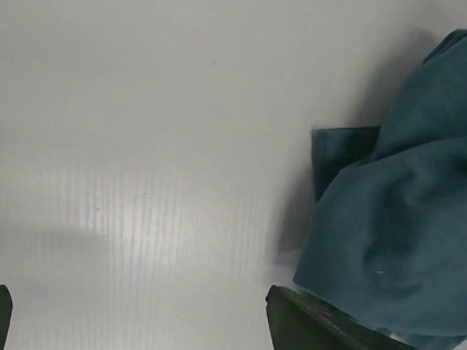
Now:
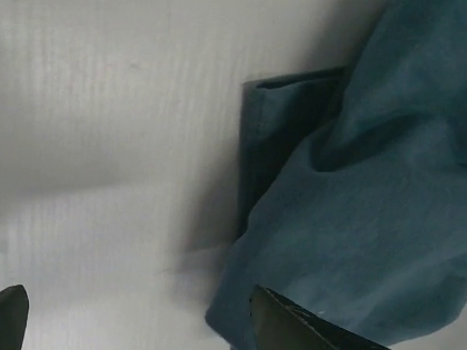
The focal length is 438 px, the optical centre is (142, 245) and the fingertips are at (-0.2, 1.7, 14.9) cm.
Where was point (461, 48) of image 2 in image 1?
[454, 95]
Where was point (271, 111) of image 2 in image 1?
[333, 144]
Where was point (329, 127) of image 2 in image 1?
[372, 151]
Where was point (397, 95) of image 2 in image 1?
[416, 125]
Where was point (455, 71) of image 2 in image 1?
[455, 108]
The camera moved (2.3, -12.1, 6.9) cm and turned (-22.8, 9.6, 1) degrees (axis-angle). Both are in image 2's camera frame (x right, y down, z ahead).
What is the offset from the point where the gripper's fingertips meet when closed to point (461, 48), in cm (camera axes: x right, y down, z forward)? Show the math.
Same point in image 1: (454, 95)
Lens distortion: small
Corrected for the turn = (454, 95) rotated by (22.8, -9.6, -1) degrees = (409, -117)
Shift in y = -117 - 48 = -165 px
Pixels from centre = -117 - 245 = -362 px
Depth = (focal length * move down - pixels from centre * move ahead) / shift = (438 * (-12.1) - (-362) * 6.9) / (-165) = (-5299.8 - (-2497.8)) / (-165) = -2802 / (-165) = 17.0 cm
Right of the camera ~ 12.6 cm
Down from the camera ~ -7.8 cm
Offset = (right, down, depth) - fingertips = (12.6, -7.8, 17.0) - (-0.2, 1.7, 14.9) = (12.8, -9.5, 2.1) cm
Between the fingers? no
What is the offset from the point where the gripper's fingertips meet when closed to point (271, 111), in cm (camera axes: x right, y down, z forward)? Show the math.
Same point in image 1: (333, 144)
Lens distortion: small
Corrected for the turn = (333, 144) rotated by (22.8, -9.6, -1) degrees = (274, -60)
Shift in y = -60 - 111 = -171 px
Pixels from centre = -60 - 245 = -305 px
Depth = (focal length * move down - pixels from centre * move ahead) / shift = (438 * (-12.1) - (-305) * 6.9) / (-171) = (-5299.8 - (-2104.5)) / (-171) = -3195.3 / (-171) = 18.7 cm
Right of the camera = (x - centre x) * depth / focal length = (271 - 142) * 18.7 / 438 = 5.5 cm
Down from the camera = (y - centre y) * depth / focal length = (111 - 245) * 18.7 / 438 = -5.7 cm
Offset = (right, down, depth) - fingertips = (5.5, -5.7, 18.7) - (-0.2, 1.7, 14.9) = (5.7, -7.4, 3.8) cm
Between the fingers? no
